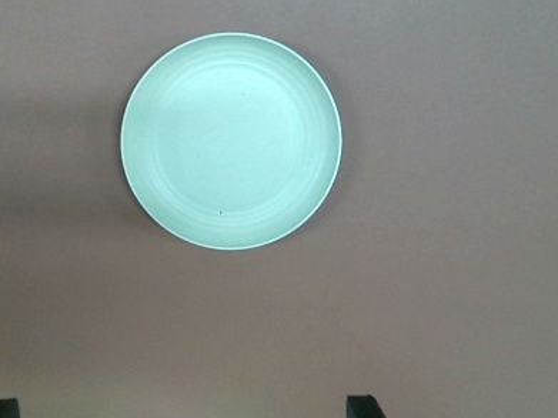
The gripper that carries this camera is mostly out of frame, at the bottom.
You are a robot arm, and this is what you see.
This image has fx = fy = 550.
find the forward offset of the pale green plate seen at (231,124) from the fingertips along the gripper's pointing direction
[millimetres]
426 mm

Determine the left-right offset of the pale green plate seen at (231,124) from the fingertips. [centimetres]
Right by 2.7 cm

